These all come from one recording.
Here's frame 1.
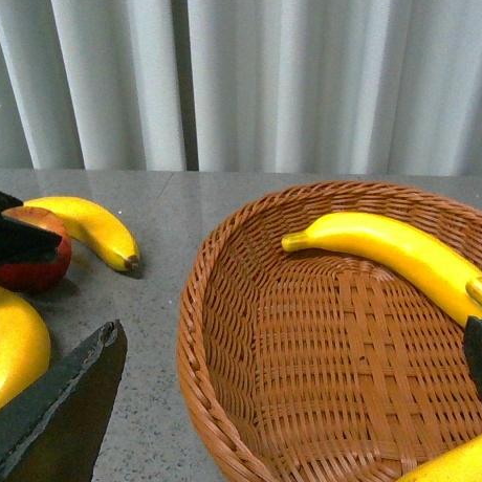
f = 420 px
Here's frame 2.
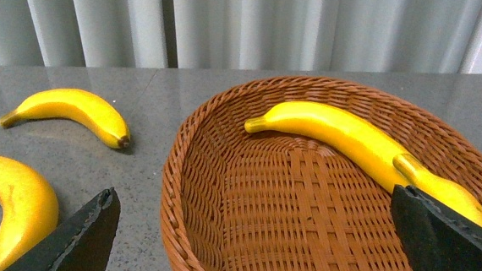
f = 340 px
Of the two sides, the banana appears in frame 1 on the left.
